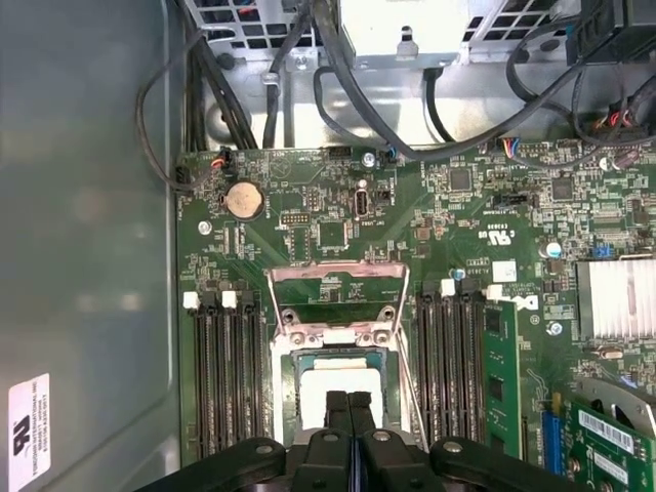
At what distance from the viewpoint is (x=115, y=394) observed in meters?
0.17

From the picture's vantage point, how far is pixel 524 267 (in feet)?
0.75

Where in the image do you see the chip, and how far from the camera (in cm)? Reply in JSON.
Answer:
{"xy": [308, 399], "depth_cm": 21.8}

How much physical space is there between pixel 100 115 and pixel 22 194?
0.192 feet

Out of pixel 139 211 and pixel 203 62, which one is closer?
pixel 139 211

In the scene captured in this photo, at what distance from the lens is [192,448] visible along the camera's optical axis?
22.4 cm

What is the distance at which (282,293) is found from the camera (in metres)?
0.23

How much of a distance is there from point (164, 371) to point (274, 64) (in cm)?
18.7

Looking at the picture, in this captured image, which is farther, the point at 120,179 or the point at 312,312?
the point at 312,312

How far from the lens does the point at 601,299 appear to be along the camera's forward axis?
8.56 inches

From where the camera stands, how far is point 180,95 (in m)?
0.24

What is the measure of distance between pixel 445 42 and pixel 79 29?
0.14 meters

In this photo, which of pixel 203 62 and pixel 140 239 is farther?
pixel 203 62

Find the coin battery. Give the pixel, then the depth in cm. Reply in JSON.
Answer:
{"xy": [245, 200], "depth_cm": 22.6}

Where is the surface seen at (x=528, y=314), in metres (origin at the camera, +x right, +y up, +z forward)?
(0.114, -0.036, 0.227)

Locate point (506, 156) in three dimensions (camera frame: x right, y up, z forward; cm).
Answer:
(10.3, 5.4, 23.1)

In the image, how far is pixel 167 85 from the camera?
0.23m

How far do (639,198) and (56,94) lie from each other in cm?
28.4

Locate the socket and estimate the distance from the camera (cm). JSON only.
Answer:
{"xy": [286, 381], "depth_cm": 22.4}

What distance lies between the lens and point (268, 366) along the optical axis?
0.740 feet

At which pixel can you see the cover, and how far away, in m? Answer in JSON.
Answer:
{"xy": [340, 271], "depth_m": 0.218}
